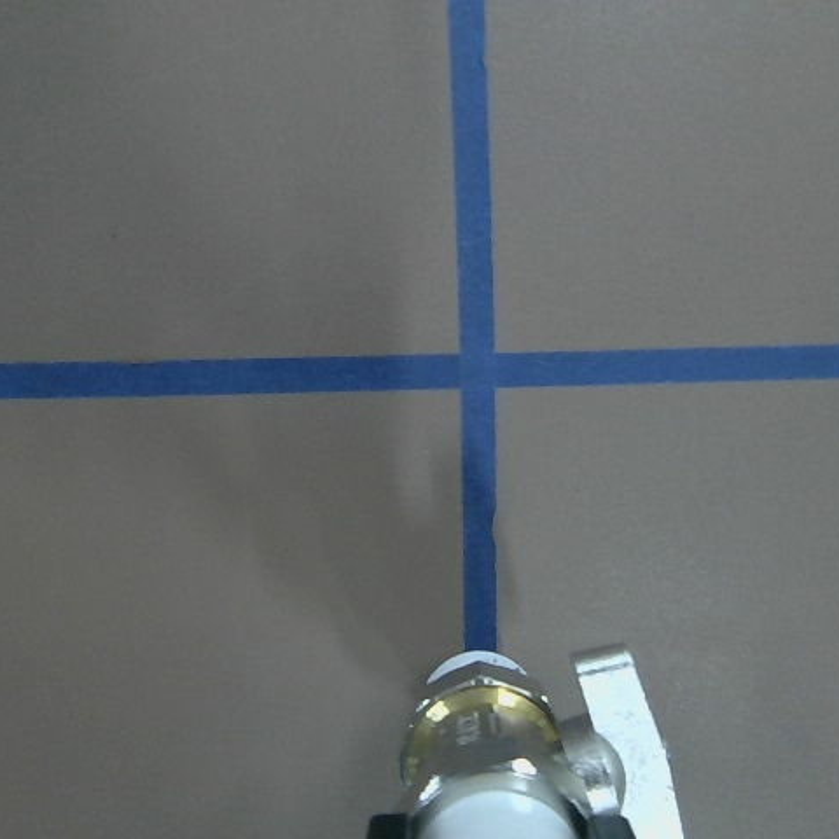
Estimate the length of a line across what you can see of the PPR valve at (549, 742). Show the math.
Physical span ≈ 5.9 cm
Opposite edges: (406, 742), (661, 742)
Span in the image = 661 − 406 = 255 px
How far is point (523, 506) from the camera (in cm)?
23.1
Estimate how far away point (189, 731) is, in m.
0.235
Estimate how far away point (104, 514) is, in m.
0.224
